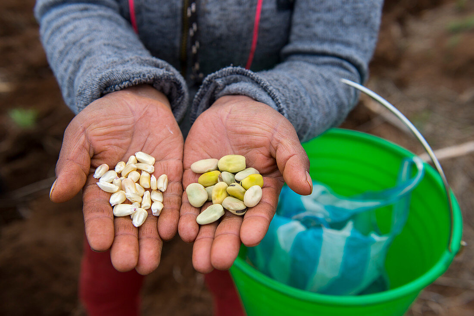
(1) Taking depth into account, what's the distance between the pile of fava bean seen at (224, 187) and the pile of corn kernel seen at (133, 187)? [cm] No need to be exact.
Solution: 8 cm.
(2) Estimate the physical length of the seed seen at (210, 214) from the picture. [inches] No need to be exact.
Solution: 1 in.
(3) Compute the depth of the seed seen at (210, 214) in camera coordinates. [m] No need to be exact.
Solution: 0.36 m.
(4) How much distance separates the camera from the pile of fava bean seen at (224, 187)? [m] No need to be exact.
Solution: 0.39 m.
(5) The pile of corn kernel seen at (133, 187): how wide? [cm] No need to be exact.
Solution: 5 cm.
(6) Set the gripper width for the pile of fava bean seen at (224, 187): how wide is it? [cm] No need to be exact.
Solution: 7 cm.
